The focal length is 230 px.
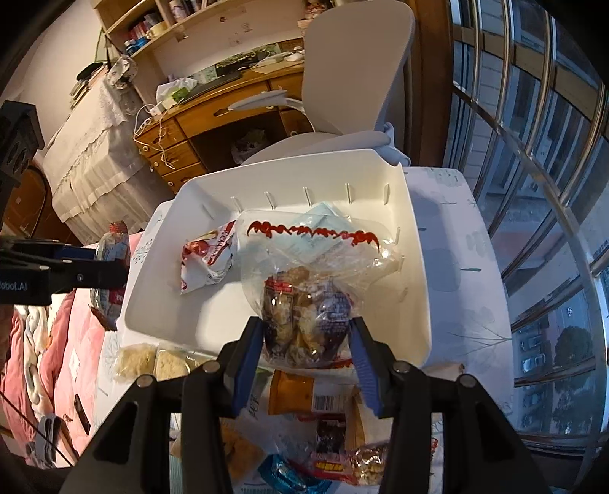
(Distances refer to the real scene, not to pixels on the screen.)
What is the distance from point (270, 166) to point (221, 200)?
11.5 centimetres

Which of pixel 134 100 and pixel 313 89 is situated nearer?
pixel 313 89

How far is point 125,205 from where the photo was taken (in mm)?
1227

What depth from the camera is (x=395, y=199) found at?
27.2 centimetres

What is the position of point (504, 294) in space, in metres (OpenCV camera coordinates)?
(0.240, 0.039, 0.207)

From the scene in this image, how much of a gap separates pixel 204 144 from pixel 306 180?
3.534 feet

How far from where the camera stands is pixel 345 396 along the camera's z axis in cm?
18.9

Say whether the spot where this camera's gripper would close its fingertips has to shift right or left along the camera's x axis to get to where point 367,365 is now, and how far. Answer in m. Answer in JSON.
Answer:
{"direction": "right", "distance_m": 0.022}

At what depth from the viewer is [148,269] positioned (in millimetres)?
256

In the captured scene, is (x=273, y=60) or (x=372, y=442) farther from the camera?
(x=273, y=60)

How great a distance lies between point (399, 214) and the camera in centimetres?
24.9

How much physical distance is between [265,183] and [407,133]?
0.68 meters

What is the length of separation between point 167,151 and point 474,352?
1390mm

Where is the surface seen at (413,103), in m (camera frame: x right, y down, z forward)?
(0.339, -0.499, 0.558)

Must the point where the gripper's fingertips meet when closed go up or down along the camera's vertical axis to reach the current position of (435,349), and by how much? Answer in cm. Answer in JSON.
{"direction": "down", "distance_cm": 5.4}

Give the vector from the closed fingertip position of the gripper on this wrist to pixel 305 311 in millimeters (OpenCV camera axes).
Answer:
(-1, -13, -17)

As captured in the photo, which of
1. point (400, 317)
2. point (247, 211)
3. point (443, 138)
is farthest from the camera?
point (443, 138)

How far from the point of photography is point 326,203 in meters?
0.31

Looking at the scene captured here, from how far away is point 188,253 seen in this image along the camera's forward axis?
0.28 m

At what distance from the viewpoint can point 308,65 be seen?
58.5 centimetres

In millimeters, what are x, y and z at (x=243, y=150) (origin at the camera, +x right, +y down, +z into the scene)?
(-392, -694, 1316)

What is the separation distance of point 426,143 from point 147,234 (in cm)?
82.6

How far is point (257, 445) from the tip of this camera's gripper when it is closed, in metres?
0.15

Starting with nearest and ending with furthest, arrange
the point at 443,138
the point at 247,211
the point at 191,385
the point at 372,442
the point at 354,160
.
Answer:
the point at 191,385 → the point at 372,442 → the point at 354,160 → the point at 247,211 → the point at 443,138

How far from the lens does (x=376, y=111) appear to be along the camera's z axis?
445mm

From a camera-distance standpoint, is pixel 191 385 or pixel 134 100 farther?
pixel 134 100

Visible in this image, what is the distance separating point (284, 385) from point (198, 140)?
1233mm
